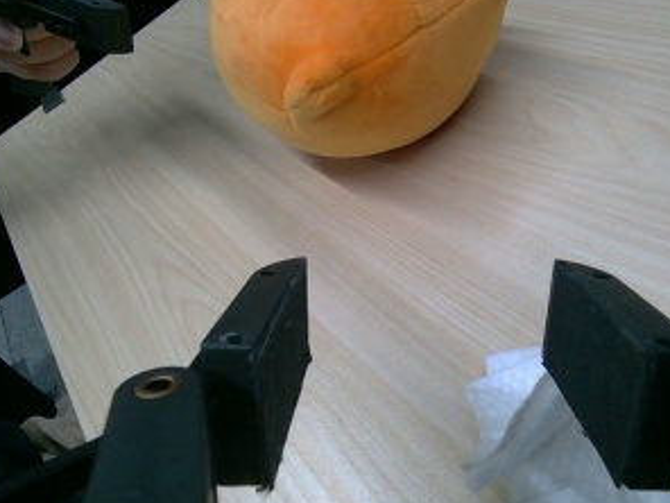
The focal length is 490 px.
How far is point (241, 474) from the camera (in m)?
0.074
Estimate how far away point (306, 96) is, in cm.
18.7
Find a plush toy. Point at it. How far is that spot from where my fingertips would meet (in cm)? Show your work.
Where the fingertips would meet: at (418, 286), depth ≈ 11.2 cm
Plush toy: at (351, 62), depth ≈ 18.2 cm
Ahead = object depth − fingertip depth = 18.2 − 11.2 = 7.0 cm
Right of the fingertips ≈ -1.9 cm
Down from the fingertips ≈ -7.9 cm
Distance = √(ahead² + right² + down²) = √(7.0² + (-1.9)² + (-7.9)²) = 10.7 cm
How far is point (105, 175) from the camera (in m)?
0.351
